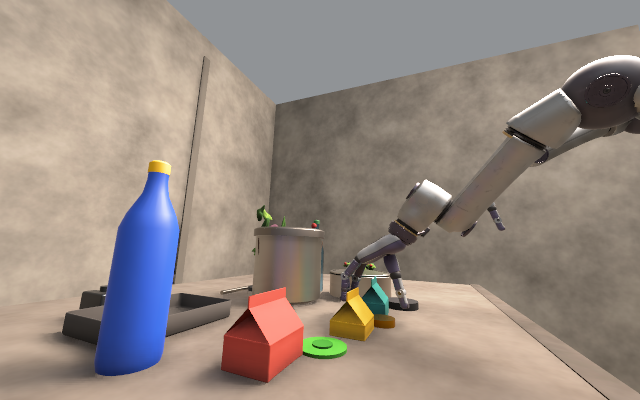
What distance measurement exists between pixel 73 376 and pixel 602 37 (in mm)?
2774

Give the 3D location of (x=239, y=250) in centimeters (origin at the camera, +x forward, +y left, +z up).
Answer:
(200.3, 63.3, -39.7)

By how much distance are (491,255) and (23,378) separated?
199.1 cm

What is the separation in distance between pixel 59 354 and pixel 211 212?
147.9 cm

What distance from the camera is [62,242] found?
104.0 cm

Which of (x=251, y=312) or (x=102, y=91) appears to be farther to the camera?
(x=102, y=91)

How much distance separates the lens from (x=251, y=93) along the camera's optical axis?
222.9cm

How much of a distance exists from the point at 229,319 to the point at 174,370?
224mm

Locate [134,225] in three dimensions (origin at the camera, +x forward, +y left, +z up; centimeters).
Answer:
(32.3, 23.5, -3.2)

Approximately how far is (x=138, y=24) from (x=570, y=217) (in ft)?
8.82

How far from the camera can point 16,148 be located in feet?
3.06

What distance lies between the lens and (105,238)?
117.8 centimetres

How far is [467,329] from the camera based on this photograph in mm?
514

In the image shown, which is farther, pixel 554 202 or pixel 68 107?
pixel 554 202

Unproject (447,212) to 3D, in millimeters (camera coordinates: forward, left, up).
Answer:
(508, -254, -25)

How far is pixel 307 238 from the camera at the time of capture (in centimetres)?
71.0

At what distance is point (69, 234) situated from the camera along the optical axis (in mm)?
1061

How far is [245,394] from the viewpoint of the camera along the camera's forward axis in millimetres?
265

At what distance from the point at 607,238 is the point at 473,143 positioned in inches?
35.49

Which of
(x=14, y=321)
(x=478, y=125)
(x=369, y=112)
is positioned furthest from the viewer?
(x=369, y=112)

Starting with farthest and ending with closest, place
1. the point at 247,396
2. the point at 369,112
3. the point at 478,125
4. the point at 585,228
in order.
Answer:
the point at 369,112 → the point at 478,125 → the point at 585,228 → the point at 247,396

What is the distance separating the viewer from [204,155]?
5.664 ft

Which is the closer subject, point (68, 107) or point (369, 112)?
point (68, 107)
